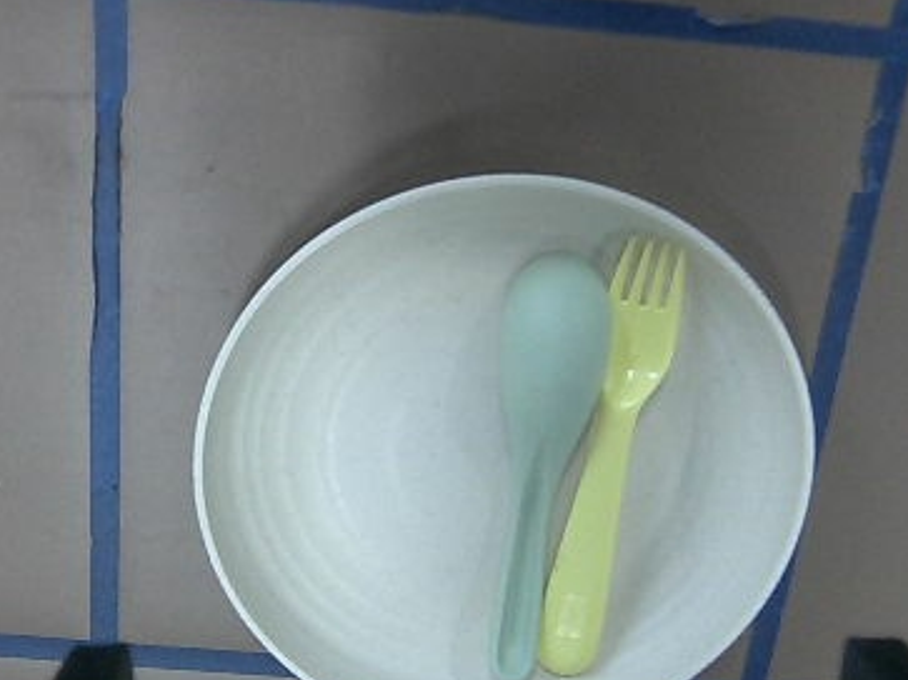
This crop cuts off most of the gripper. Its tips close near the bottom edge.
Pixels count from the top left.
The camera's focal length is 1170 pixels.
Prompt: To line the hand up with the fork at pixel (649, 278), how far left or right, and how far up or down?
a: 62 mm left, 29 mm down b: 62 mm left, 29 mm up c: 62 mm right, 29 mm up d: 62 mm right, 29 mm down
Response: c

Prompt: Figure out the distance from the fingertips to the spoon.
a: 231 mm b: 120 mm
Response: a

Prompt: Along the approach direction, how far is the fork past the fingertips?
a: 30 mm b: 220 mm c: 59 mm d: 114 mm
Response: b

